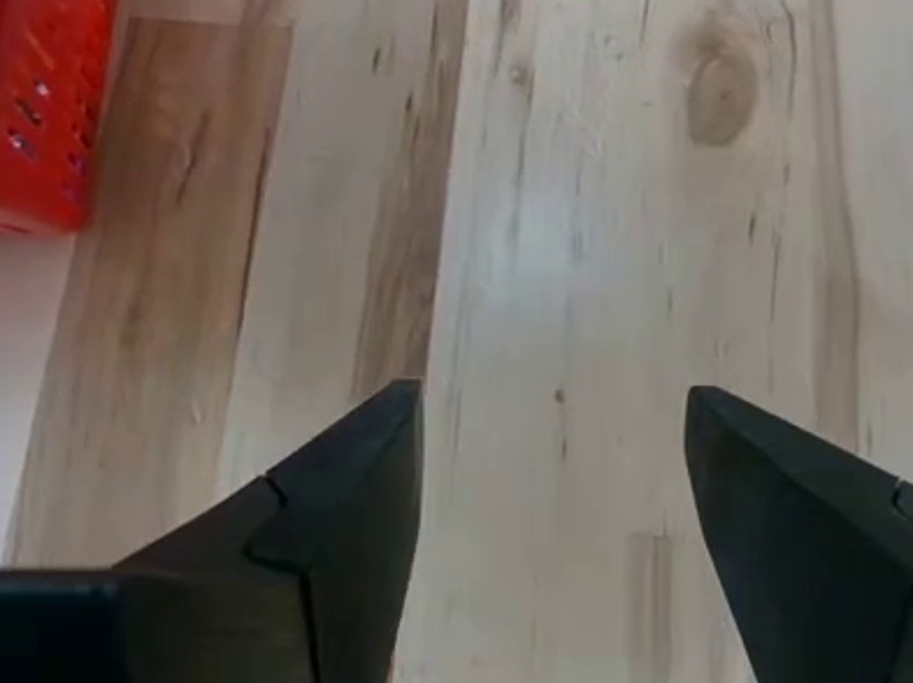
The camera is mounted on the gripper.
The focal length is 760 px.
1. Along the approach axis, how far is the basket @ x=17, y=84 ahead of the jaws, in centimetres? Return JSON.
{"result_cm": 6.4}
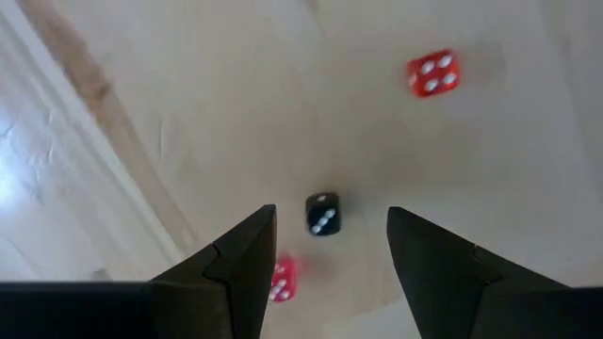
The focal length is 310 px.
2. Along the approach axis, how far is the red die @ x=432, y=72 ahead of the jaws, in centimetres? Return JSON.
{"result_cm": 1.6}
